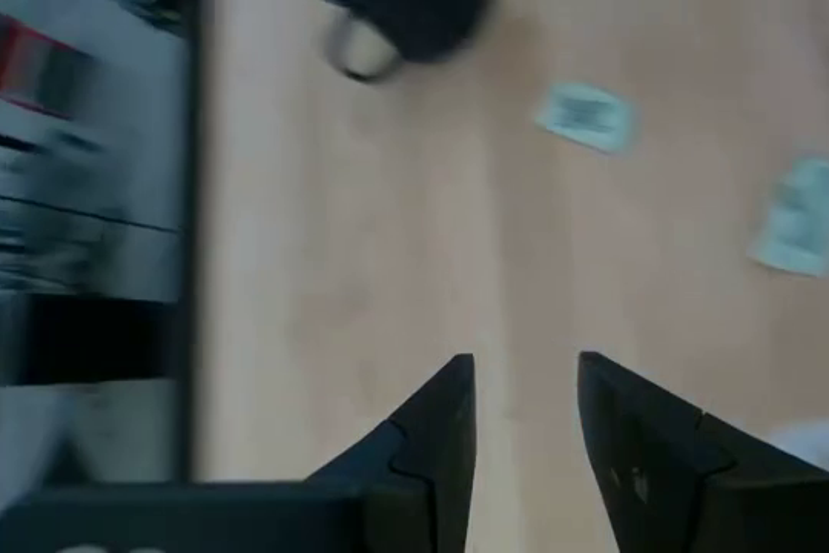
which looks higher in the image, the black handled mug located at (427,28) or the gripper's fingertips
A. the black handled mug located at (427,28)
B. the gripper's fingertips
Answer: A
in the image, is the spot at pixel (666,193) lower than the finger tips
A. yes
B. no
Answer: B
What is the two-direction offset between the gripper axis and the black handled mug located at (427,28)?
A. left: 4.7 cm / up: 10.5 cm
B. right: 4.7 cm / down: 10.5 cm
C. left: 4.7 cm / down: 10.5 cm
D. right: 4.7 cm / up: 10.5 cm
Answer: A
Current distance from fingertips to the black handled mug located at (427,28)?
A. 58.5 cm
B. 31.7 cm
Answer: B
